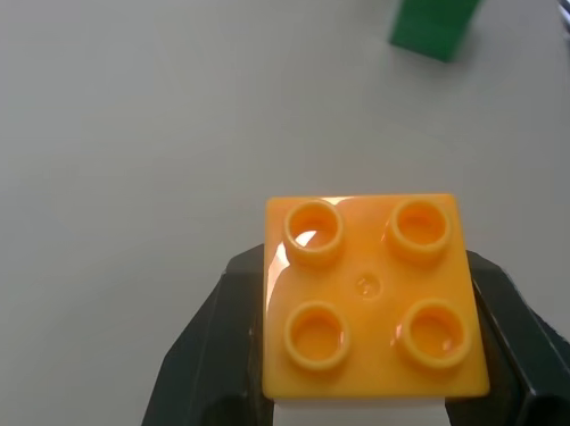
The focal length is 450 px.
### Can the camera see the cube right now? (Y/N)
Y

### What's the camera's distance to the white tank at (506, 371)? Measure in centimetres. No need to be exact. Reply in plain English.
No white tank in view, so I can't say.

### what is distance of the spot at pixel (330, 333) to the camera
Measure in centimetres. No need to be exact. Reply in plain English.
Close to 7 centimetres.

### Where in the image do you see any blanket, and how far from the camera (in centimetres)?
This photo doesn't show any blanket.

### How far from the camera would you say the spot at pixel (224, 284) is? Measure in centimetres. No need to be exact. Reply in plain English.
Roughly 8 centimetres.

